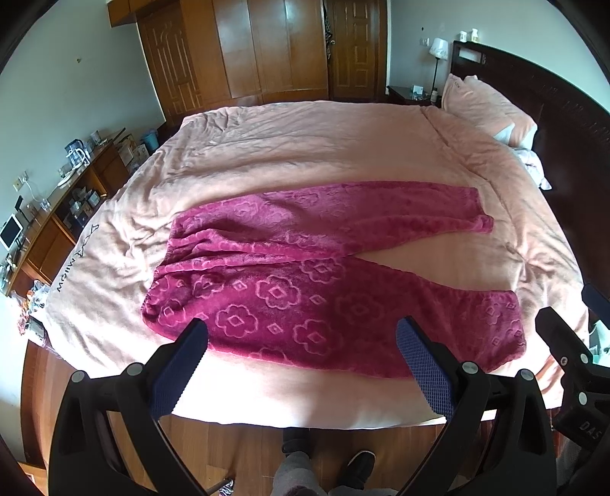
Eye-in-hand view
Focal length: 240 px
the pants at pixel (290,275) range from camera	49cm
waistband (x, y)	(160,275)
